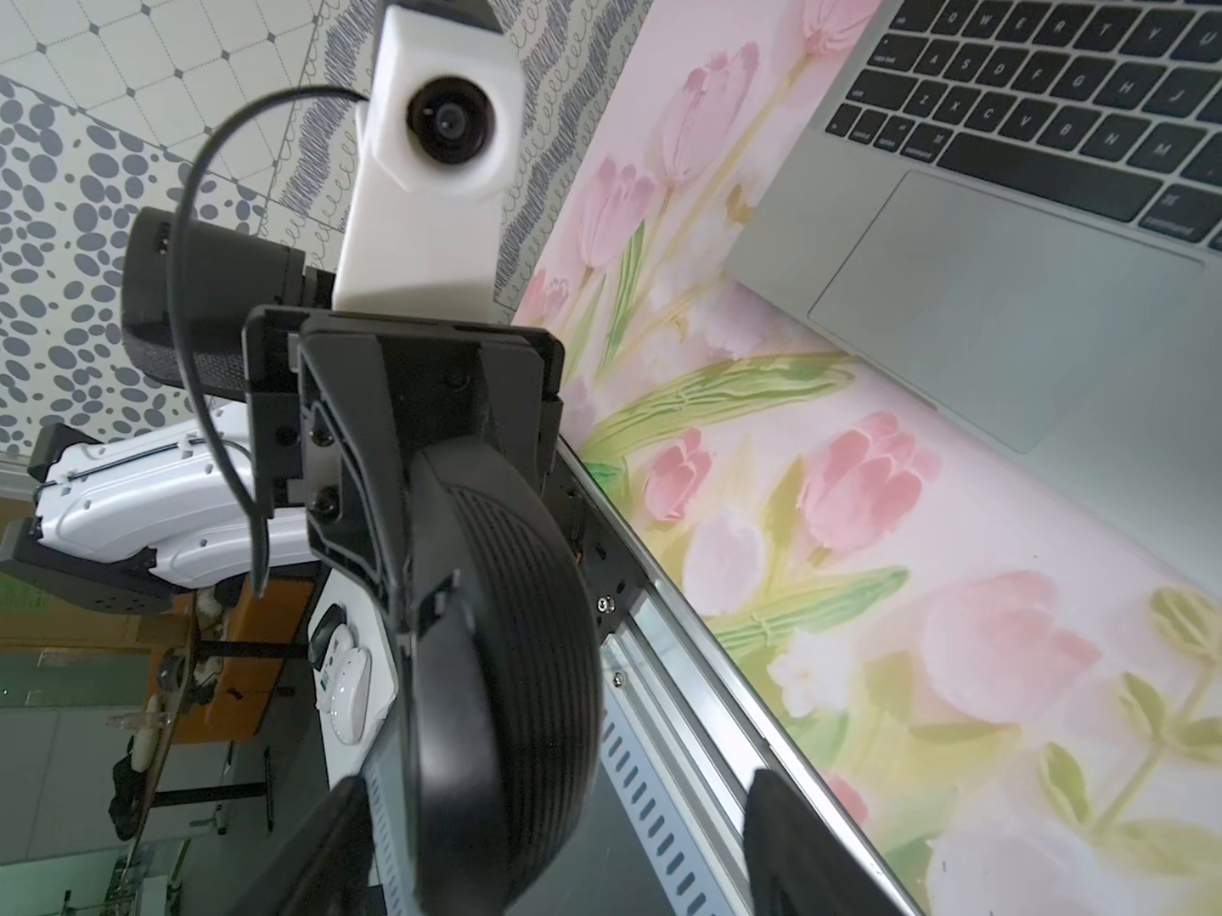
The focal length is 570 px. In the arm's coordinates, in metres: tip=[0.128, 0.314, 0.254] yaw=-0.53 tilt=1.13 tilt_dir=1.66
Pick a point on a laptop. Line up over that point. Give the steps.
Laptop: pixel (1051, 352)
Going straight down, the gripper lands at: (564, 804)
Gap right in the picture ≈ 0.053 m
Gap up in the picture ≈ 0.153 m
Picture right, in the arm's axes = (cos(yaw), sin(yaw)) = (cos(-0.53), sin(-0.53)) = (0.863, -0.506)
Picture up, in the arm's axes = (-sin(yaw), cos(yaw)) = (0.506, 0.863)
Move = gap right × picture right + gap up × picture up = 0.053 × (0.863, -0.506) + 0.153 × (0.506, 0.863) = (0.123, 0.105) m
New position = tip + move = (0.128, 0.314) + (0.123, 0.105) = (0.251, 0.419) m
Distance to move = √(0.123² + 0.105²) = 0.162 m
Lined up before the move (within 0.02 m)? 0.162 ≥ 0.02, so no
